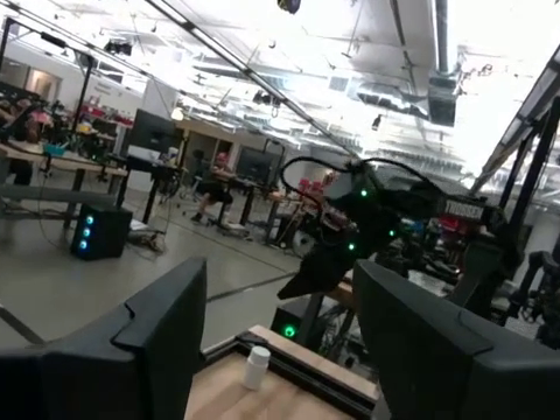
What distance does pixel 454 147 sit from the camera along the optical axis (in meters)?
5.606

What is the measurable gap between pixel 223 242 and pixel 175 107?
2.247 meters

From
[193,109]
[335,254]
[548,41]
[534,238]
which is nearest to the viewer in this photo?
[335,254]

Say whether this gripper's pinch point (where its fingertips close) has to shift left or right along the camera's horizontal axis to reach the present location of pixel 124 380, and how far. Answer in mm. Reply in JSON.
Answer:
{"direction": "left", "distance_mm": 24}

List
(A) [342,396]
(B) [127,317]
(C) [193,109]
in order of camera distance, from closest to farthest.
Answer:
(B) [127,317] < (A) [342,396] < (C) [193,109]

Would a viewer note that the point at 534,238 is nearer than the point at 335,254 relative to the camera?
No

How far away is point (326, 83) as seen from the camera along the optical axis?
5873mm

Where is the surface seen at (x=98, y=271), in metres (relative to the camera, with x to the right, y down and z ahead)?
(-1.648, 0.555, 3.296)

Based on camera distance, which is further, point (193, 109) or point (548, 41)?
point (193, 109)

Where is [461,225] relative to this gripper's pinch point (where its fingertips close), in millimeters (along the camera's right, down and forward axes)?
(324, 8, 597)

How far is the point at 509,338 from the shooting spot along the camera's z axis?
0.219 ft

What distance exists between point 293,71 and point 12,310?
4.963 meters

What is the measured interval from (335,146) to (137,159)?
117.22 inches

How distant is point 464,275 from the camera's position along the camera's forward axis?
2.364 ft

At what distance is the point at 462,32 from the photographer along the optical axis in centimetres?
422.3

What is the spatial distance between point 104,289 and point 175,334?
10.710 feet

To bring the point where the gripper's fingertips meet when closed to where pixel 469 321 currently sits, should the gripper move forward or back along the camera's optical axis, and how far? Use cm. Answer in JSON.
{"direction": "back", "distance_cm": 3.8}

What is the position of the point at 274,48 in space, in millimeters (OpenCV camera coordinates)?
(-91, -2451, 5742)

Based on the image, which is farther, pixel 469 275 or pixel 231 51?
pixel 231 51

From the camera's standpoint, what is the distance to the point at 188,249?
460.2 centimetres

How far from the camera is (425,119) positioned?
5615mm

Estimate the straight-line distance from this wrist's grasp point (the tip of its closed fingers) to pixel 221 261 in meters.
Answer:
4.469

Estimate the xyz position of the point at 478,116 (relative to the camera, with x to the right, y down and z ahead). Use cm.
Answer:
(275.9, -131.1, 547.1)

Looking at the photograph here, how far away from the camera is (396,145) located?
5785 mm

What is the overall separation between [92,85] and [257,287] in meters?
3.725

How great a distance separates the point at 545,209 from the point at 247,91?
4.499m

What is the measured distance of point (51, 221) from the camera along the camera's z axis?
4103mm
